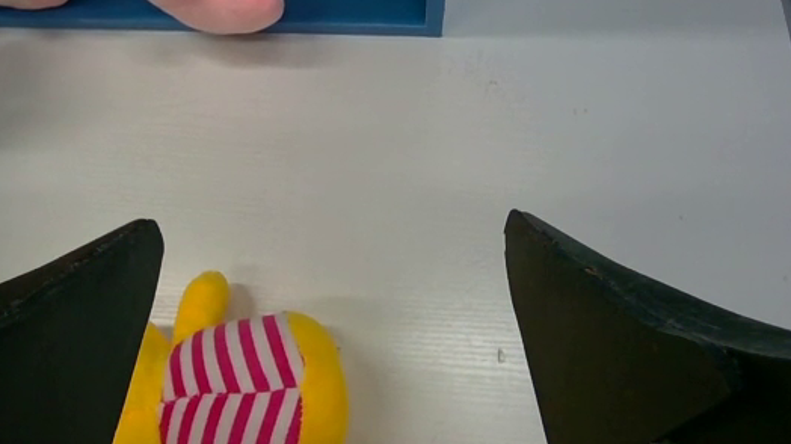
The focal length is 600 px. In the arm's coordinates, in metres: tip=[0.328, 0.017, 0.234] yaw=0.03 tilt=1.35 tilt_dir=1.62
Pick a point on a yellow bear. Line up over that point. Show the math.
Yellow bear: pixel (243, 422)
Spot straight below the gripper: (374, 356)
Error right in the image: about -0.053 m
Error up in the image: about -0.037 m
Image right, in the arm's axes = (cos(yaw), sin(yaw)) = (cos(0.03), sin(0.03)) = (1.000, 0.030)
Image up, in the arm's axes = (-sin(yaw), cos(yaw)) = (-0.030, 1.000)
Move = error right * image right + error up * image up = -0.053 * (1.000, 0.030) + (-0.037) * (-0.030, 1.000) = (-0.052, -0.039) m
New position = tip + move = (0.328, 0.017) + (-0.052, -0.039) = (0.276, -0.022) m
Distance to move = sqrt((-0.052)^2 + (-0.039)^2) = 0.065 m
Lined up before the move (within 0.02 m)? 0.065 >= 0.02, so no
